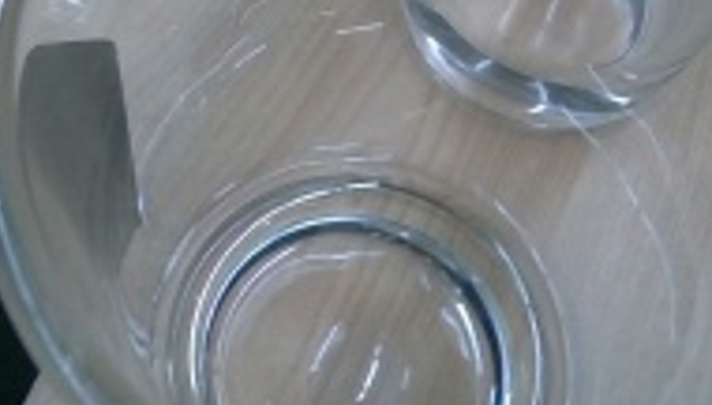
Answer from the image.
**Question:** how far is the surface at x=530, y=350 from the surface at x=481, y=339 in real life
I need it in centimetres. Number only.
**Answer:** 0.8

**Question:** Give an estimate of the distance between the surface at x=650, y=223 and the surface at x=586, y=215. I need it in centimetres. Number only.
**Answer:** 1.2

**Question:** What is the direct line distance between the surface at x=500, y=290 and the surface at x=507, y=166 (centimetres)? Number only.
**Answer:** 2.7

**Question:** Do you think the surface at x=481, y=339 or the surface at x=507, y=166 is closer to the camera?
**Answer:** surface at x=481, y=339

